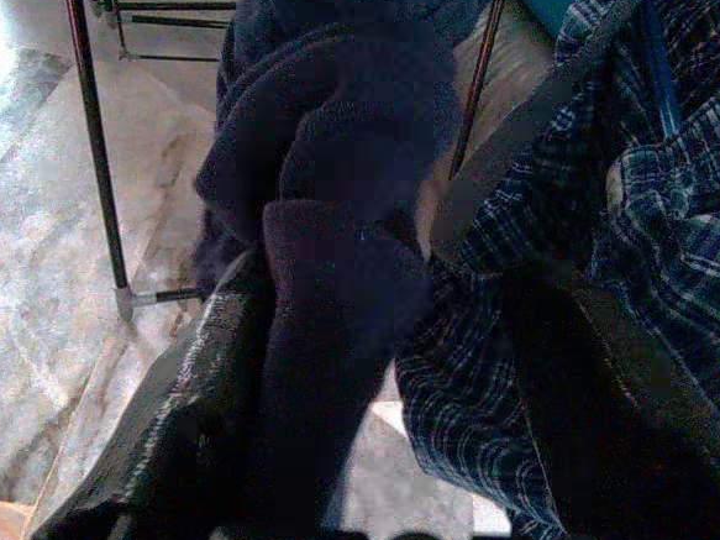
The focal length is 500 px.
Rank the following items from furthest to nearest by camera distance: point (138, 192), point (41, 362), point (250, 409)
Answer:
point (138, 192) → point (41, 362) → point (250, 409)

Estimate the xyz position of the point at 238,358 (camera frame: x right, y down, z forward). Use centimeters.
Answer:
(-1.5, 1.1, 6.3)

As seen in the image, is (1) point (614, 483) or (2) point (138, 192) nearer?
(1) point (614, 483)

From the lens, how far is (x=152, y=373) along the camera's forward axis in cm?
6.3

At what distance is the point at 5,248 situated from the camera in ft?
2.549

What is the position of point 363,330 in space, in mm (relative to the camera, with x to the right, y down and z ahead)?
(0, 8, 71)

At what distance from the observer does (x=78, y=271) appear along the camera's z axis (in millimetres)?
790

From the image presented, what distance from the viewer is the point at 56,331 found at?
732mm

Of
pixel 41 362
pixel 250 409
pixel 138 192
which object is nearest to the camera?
pixel 250 409

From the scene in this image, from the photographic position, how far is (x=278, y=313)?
6.9cm

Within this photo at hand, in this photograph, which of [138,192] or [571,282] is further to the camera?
[138,192]

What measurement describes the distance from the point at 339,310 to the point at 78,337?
0.790 m

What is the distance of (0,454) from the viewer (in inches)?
25.03

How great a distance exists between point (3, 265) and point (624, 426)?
0.909 meters

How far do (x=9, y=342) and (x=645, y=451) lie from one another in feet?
2.753

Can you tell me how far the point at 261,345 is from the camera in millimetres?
67

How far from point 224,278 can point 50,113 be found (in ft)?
3.520

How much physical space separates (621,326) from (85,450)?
749 mm

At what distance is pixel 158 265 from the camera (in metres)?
0.835

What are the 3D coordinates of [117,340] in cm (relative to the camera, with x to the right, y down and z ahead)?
(-36.3, 10.5, 75.0)

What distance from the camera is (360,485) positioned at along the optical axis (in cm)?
74.0
